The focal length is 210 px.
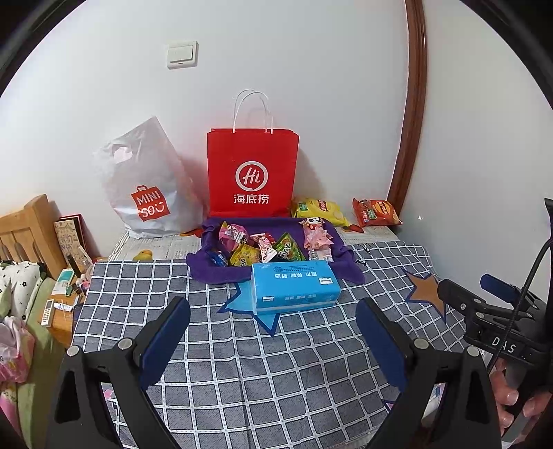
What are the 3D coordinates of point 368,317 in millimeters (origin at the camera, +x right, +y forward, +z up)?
(48, 95, -39)

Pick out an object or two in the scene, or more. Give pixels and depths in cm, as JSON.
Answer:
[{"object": "grey checked tablecloth", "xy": [242, 363], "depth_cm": 28.6}, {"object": "purple cloth-lined tray", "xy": [207, 273], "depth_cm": 41.0}, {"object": "blue rectangular tissue pack", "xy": [294, 285], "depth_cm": 36.5}]

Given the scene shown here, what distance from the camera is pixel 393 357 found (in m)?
0.066

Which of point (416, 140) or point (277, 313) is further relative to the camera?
point (416, 140)

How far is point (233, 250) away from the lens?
0.471 meters

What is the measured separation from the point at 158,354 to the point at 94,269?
0.486 meters

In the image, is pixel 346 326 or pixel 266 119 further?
pixel 266 119

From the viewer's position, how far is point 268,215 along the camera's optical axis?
0.602 meters

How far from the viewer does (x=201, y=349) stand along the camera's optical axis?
299 millimetres

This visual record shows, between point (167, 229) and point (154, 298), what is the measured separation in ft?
0.741

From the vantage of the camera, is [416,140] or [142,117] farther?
[416,140]

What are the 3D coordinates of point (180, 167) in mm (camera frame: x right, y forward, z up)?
(-236, 481, 185)

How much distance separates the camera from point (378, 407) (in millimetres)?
225

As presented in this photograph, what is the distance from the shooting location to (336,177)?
2.313 ft

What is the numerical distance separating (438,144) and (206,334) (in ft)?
2.825

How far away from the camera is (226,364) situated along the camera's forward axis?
28.1 cm

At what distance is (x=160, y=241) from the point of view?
524 mm

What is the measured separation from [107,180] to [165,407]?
516mm
